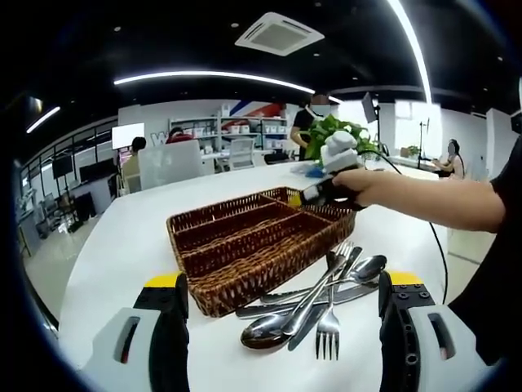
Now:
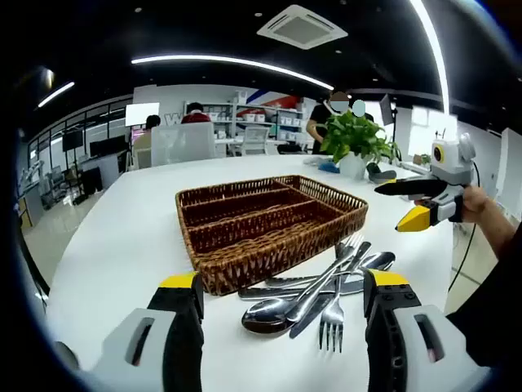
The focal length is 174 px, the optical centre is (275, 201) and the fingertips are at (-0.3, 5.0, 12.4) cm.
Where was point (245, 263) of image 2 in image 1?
[238, 284]
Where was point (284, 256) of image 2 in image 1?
[275, 273]
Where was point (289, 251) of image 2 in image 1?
[280, 266]
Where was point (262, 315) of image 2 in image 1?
[260, 332]
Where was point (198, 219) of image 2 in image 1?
[191, 243]
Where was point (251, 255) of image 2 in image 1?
[242, 276]
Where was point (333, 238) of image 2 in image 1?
[323, 248]
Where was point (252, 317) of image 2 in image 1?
[250, 335]
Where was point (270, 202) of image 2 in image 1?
[259, 218]
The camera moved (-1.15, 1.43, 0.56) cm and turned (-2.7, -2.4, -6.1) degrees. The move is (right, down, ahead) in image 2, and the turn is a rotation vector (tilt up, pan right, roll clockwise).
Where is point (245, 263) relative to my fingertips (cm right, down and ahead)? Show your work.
In image 1: (238, 284)
Lens distortion: small
Corrected for the turn = (238, 284) rotated by (2.7, 2.4, 6.1) degrees = (238, 270)
Disparity in x = 238 - 245 = -7 px, too small to triangulate
Depth ≈ 18.0 cm
Right of the camera ≈ -3.3 cm
Down from the camera ≈ 6.8 cm
Offset = (right, down, depth) - fingertips = (-3.3, 6.8, 18.0) - (-0.3, 5.0, 12.4) = (-3.0, 1.8, 5.6) cm
Between the fingers? no
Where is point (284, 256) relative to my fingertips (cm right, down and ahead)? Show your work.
In image 1: (275, 273)
Lens distortion: small
Corrected for the turn = (275, 273) rotated by (2.7, 2.4, 6.1) degrees = (275, 264)
Disparity in x = 275 - 284 = -9 px, too small to triangulate
Depth ≈ 21.4 cm
Right of the camera ≈ 1.1 cm
Down from the camera ≈ 7.1 cm
Offset = (right, down, depth) - fingertips = (1.1, 7.1, 21.4) - (-0.3, 5.0, 12.4) = (1.4, 2.1, 9.0) cm
Between the fingers? no
